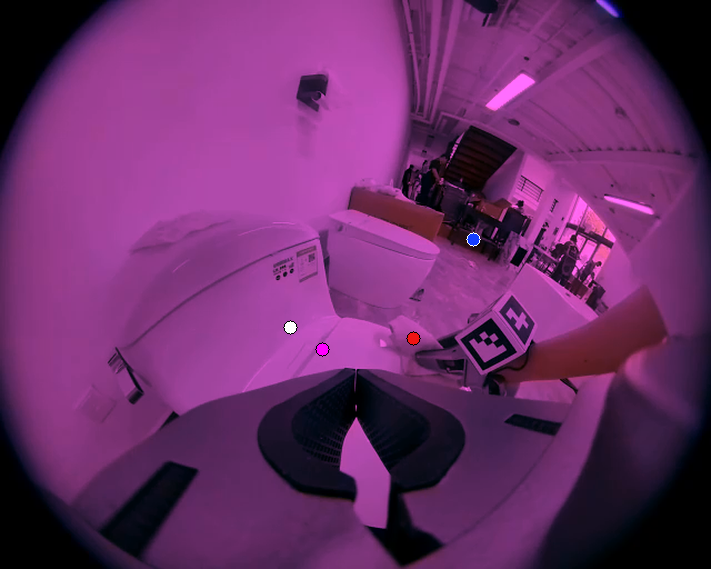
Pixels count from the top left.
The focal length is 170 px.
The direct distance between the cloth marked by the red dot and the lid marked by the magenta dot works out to 17.1 centimeters.
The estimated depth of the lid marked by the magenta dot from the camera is 29.9 centimeters.
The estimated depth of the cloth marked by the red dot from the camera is 29.6 centimeters.
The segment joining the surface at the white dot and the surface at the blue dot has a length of 426.7 centimeters.
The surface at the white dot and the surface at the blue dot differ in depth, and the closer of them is the surface at the white dot.
